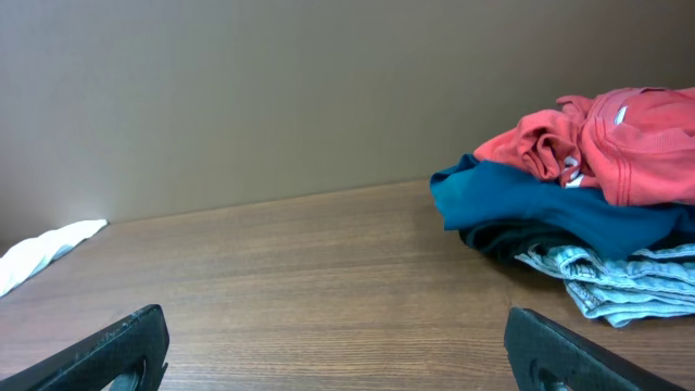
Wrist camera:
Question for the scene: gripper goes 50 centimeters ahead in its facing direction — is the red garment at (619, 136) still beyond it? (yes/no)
no
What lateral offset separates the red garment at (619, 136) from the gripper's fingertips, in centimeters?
23.8 centimeters to the right
